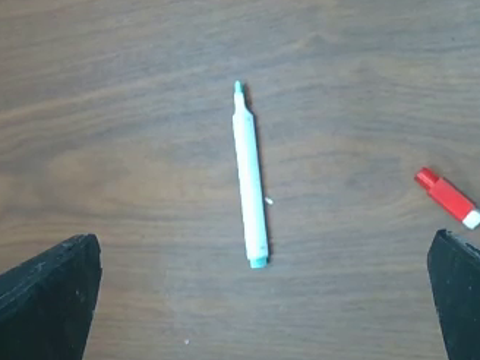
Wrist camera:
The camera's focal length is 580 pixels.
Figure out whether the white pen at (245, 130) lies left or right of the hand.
left

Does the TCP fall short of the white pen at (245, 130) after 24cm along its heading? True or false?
false

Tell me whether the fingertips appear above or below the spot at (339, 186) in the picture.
below

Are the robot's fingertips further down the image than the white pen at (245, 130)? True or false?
true

